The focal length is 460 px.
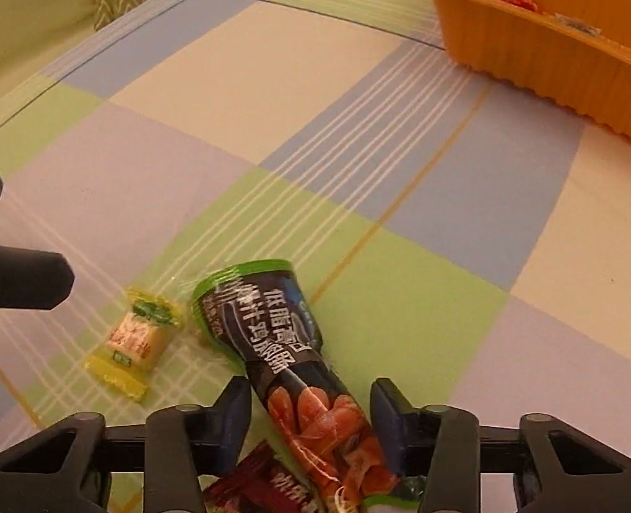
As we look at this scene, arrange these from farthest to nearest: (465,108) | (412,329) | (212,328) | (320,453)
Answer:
(465,108) → (412,329) → (212,328) → (320,453)

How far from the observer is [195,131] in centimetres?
27.5

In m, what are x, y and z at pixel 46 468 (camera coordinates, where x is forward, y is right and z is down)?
(0.068, -0.049, 0.038)

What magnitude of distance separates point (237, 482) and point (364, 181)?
0.530 feet

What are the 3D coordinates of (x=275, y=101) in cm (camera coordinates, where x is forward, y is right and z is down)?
(28.7, -2.5, -10.0)

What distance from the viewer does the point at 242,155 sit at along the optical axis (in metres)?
0.259

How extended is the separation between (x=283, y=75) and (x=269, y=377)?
9.11 inches

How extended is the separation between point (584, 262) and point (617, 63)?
119mm

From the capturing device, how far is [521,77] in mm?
271

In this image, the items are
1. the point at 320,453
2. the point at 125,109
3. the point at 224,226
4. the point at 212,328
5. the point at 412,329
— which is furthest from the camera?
the point at 125,109

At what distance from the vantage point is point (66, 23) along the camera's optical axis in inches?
41.38

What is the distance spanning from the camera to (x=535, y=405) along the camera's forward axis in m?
0.170

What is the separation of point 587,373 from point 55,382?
0.241 metres

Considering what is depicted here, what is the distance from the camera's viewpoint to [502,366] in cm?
18.1

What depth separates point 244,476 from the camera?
5.65 inches

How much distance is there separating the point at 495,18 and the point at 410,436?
9.73 inches

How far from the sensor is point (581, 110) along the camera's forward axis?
26.1 cm

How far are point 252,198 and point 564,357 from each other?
0.171 meters

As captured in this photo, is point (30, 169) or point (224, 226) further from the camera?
point (30, 169)

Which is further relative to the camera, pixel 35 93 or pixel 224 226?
pixel 35 93

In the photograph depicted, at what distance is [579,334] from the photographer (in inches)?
7.32

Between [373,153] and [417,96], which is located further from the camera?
[417,96]

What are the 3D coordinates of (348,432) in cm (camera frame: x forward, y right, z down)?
(12.5, 1.0, 5.0)
